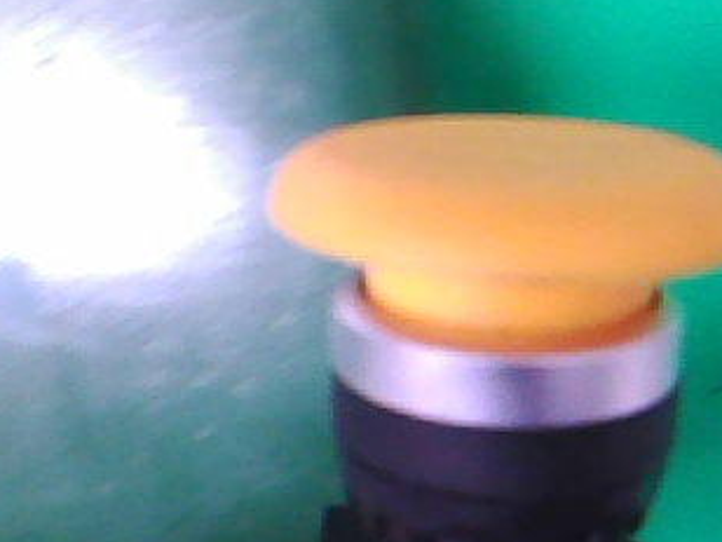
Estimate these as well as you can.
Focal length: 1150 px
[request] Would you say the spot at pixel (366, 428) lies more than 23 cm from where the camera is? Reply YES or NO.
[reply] NO
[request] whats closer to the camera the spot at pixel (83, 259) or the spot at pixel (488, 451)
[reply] the spot at pixel (488, 451)
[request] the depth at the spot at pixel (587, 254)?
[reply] about 8.7 cm
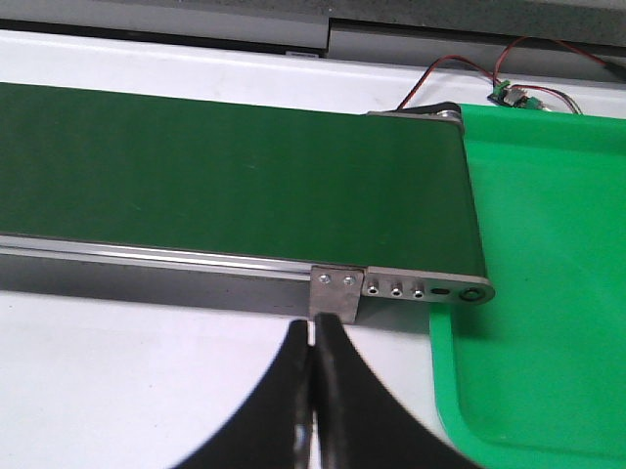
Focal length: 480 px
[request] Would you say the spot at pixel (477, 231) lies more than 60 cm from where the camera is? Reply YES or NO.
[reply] NO
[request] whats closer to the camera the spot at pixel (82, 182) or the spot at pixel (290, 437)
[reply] the spot at pixel (290, 437)
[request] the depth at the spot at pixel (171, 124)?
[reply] about 36.6 cm
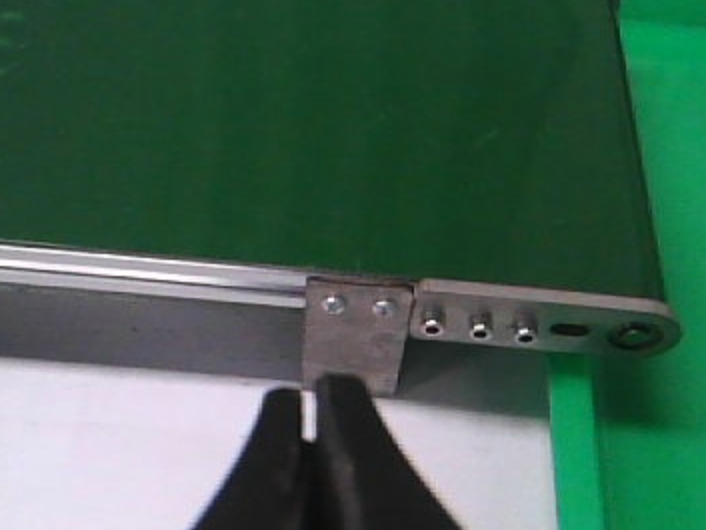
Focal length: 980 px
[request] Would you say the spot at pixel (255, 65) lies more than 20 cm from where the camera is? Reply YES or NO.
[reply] YES
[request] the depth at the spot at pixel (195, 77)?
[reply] about 33.8 cm
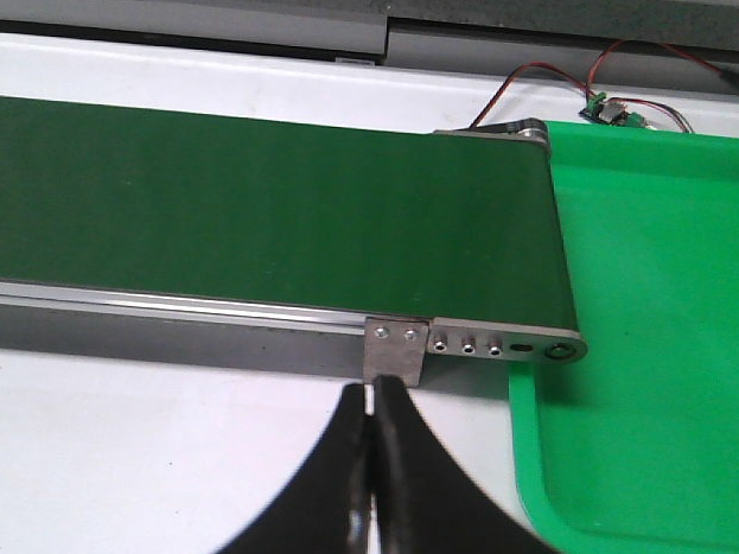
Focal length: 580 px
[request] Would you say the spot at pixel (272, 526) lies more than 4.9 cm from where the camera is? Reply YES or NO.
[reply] YES
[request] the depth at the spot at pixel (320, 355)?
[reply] about 35.4 cm
